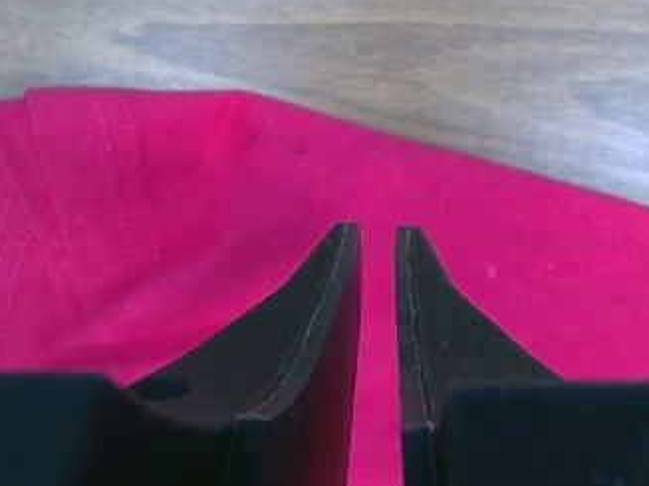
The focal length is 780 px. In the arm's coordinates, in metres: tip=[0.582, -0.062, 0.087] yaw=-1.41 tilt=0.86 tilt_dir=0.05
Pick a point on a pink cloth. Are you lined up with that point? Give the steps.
Pink cloth: pixel (124, 219)
Spot straight below the gripper: (358, 209)
Offset right in the picture ≈ -0.062 m
Offset up in the picture ≈ -0.001 m
Picture right, in the arm's axes = (cos(yaw), sin(yaw)) = (cos(-1.41), sin(-1.41)) = (0.160, -0.987)
Picture up, in the arm's axes = (-sin(yaw), cos(yaw)) = (0.987, 0.160)
Move = offset right × picture right + offset up × picture up = -0.062 × (0.160, -0.987) + (-0.001) × (0.987, 0.160) = (-0.011, 0.061) m
New position = tip + move = (0.582, -0.062) + (-0.011, 0.061) = (0.571, -0.001) m
Distance to move = √((-0.011)² + 0.061²) = 0.062 m
Lined up (within 0.02 m)? 0.062 ≥ 0.02, so no
